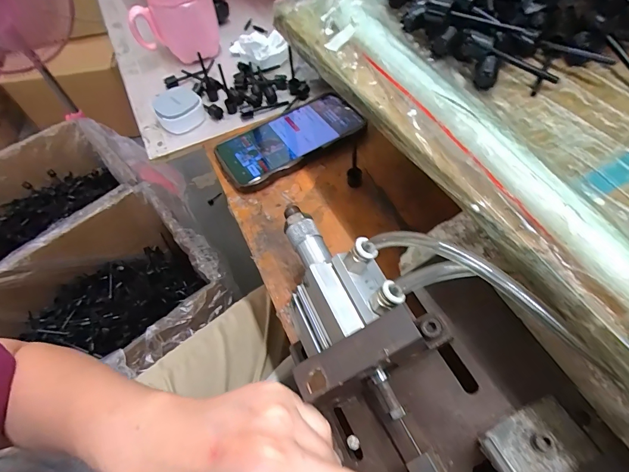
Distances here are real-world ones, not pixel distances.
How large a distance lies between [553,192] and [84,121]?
1.040 meters

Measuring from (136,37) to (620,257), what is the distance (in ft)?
1.882

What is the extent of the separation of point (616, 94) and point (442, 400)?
21.9 centimetres

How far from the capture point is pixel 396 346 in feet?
0.613

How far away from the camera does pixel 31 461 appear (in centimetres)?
34.9

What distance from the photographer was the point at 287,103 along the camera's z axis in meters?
0.461

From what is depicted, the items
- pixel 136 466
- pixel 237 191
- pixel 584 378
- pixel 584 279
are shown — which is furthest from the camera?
pixel 237 191

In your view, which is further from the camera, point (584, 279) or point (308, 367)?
point (308, 367)

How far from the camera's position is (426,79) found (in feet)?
0.743

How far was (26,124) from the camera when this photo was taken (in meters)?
1.459

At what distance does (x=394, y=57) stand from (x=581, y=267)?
17.0 centimetres

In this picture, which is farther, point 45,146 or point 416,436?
point 45,146

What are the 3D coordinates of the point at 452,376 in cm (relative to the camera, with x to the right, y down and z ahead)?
(8.8, 9.0, 23.3)

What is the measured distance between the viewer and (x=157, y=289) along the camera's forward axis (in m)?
0.822

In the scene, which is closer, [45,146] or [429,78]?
[429,78]

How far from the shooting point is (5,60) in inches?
34.11

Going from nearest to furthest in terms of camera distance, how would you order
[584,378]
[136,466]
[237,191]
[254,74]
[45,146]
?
1. [136,466]
2. [584,378]
3. [237,191]
4. [254,74]
5. [45,146]

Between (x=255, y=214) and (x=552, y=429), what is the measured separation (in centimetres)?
28.9

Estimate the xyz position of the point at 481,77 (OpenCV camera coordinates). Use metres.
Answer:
(0.105, -0.099, 0.229)

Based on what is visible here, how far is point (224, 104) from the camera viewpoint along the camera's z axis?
45.7cm

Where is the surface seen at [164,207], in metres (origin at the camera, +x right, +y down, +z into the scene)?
(-0.298, -0.056, 0.727)

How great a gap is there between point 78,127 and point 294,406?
980 mm

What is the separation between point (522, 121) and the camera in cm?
22.3
